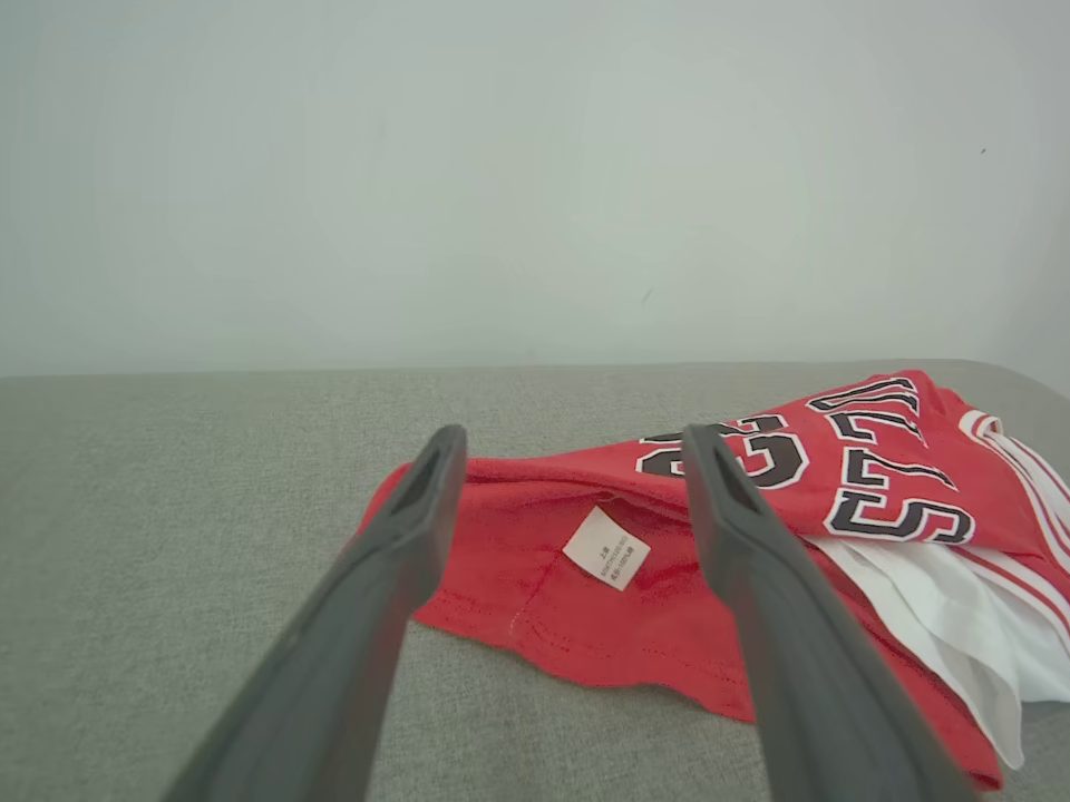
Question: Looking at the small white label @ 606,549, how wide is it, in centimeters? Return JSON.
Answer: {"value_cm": 2.9}

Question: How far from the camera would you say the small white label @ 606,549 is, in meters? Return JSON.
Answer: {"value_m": 0.224}

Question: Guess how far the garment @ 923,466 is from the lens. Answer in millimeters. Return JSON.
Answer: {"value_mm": 251}

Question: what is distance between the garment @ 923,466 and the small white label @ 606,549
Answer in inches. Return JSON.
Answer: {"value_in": 6.1}

